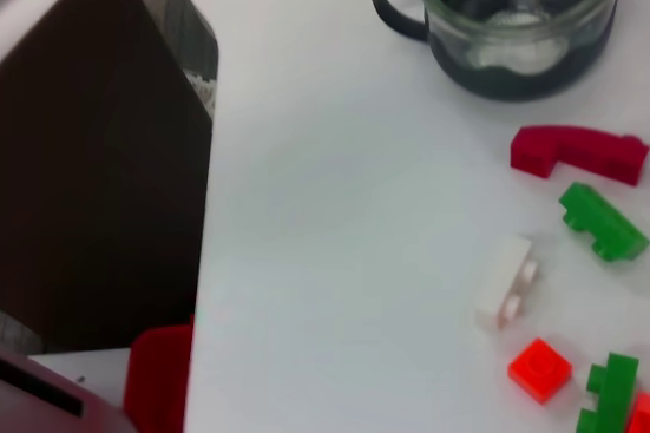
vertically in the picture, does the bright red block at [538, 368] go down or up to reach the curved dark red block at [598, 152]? up
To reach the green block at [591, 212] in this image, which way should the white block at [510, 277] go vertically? up
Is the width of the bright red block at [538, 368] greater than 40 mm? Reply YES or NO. NO
